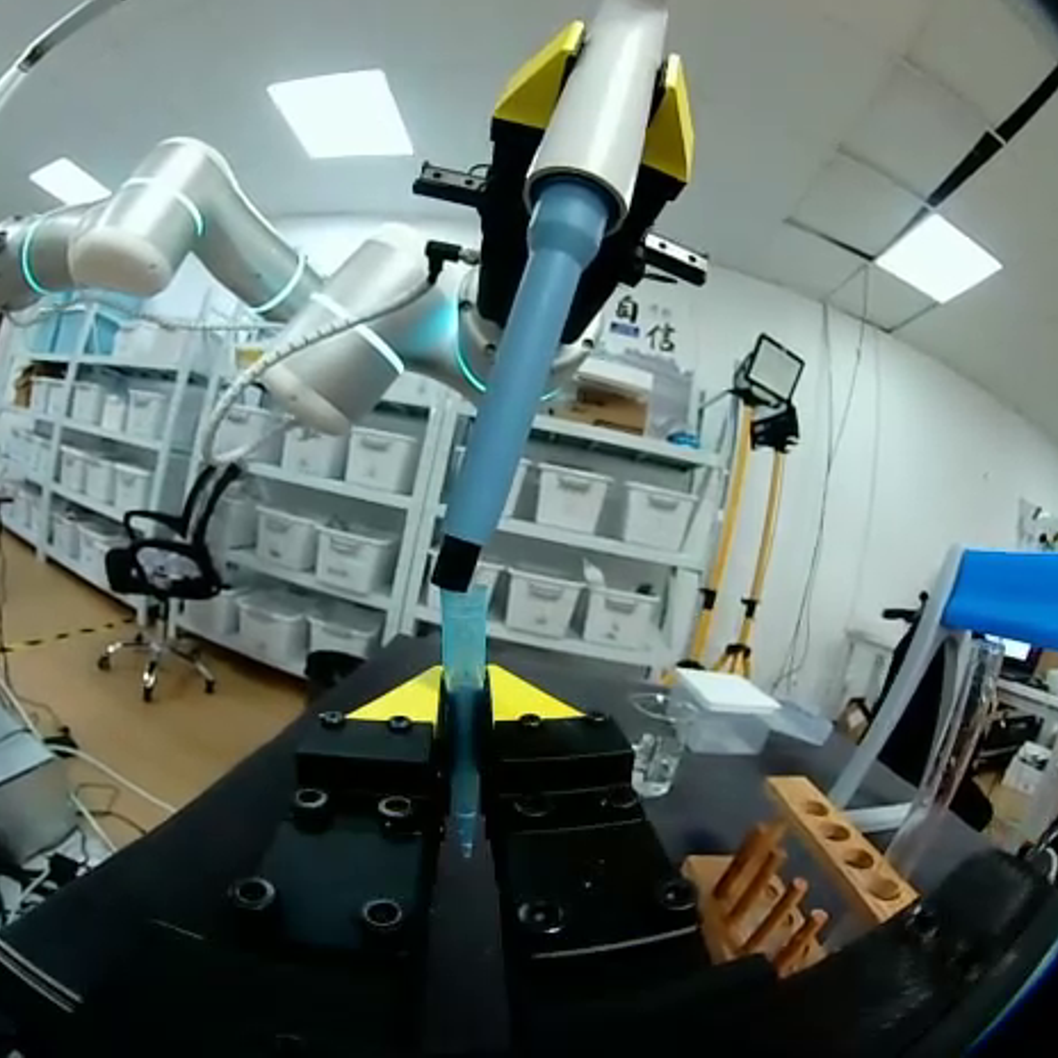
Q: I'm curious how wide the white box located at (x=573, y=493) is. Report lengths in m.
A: approximately 0.26 metres
